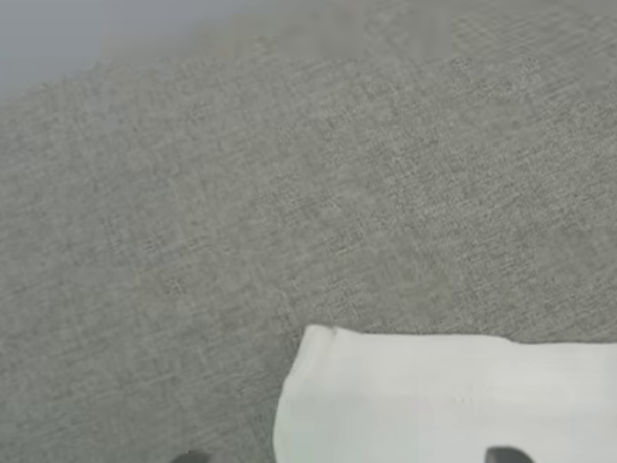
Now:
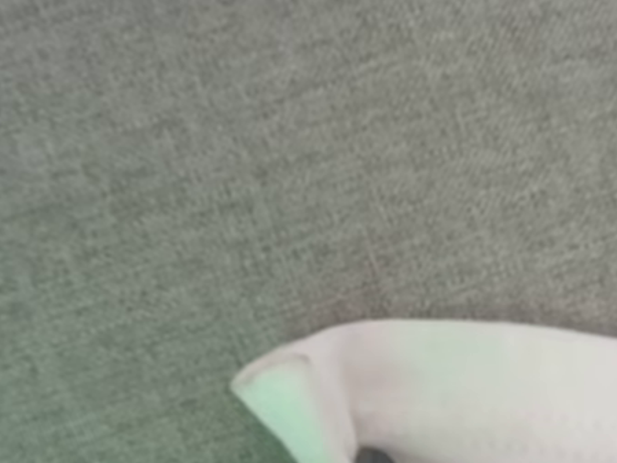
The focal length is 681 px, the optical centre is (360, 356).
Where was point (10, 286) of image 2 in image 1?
[162, 413]
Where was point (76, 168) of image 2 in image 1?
[194, 352]
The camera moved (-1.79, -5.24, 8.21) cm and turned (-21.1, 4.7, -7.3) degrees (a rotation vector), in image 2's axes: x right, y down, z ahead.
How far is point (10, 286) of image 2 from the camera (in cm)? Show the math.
Same point in image 1: (162, 413)
Lens distortion: small
With the camera's turn undone = (162, 413) rotated by (21.1, -4.7, 7.3) degrees = (99, 123)
Shift in y = 123 − 286 = -163 px
Pixels from centre = 123 − 356 = -233 px
Depth = (focal length × move down − pixels from centre × move ahead) ÷ shift = (681 × (-5.24) − (-233) × 8.21) ÷ (-163) = (-3568.44 − (-1912.93)) ÷ (-163) = -1655.51 ÷ (-163) = 10.2 cm
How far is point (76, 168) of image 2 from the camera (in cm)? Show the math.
Same point in image 1: (194, 352)
Lens distortion: small
With the camera's turn undone = (194, 352) rotated by (21.1, -4.7, 7.3) degrees = (136, 57)
Shift in y = 57 − 168 = -111 px
Pixels from centre = 57 − 356 = -299 px
Depth = (focal length × move down − pixels from centre × move ahead) ÷ shift = (681 × (-5.24) − (-299) × 8.21) ÷ (-111) = (-3568.44 − (-2454.79)) ÷ (-111) = -1113.65 ÷ (-111) = 10.0 cm
